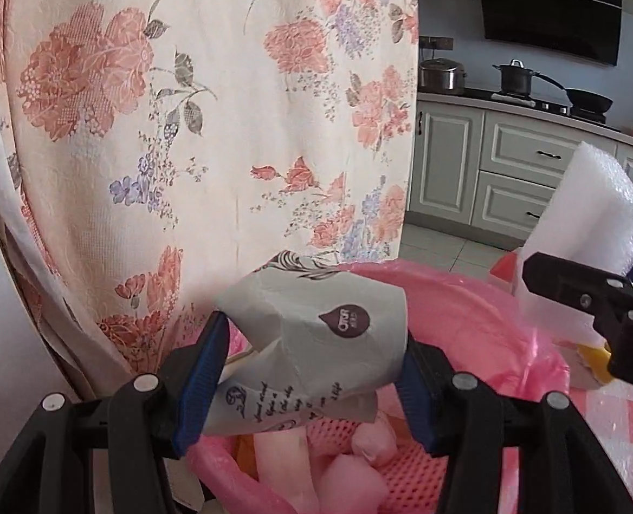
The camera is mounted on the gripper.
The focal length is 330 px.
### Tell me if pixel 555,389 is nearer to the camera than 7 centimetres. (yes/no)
no

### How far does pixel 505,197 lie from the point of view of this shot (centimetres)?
154.3 centimetres

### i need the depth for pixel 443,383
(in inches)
3.1 inches

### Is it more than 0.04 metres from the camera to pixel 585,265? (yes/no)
yes

